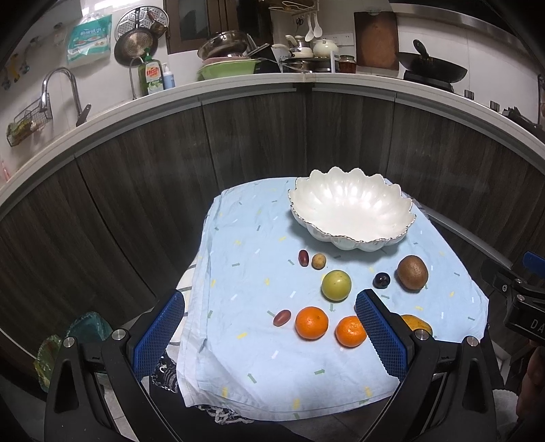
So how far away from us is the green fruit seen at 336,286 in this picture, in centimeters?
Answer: 29.3
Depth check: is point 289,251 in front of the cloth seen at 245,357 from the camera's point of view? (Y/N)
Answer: N.
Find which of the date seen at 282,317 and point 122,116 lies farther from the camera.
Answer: point 122,116
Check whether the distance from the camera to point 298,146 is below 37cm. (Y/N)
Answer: N.
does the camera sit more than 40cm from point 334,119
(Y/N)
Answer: Y.
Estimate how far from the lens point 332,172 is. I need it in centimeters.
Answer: 52.2
